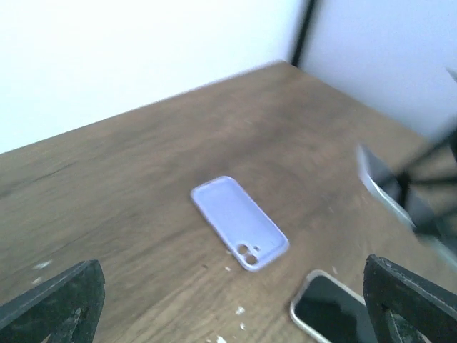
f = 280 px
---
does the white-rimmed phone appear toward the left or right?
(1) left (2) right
(2) right
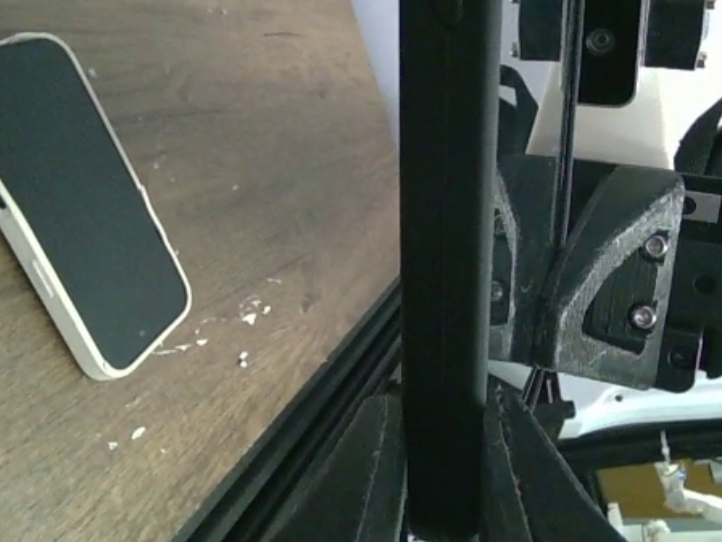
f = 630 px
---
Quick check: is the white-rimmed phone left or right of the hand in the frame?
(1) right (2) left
(2) left
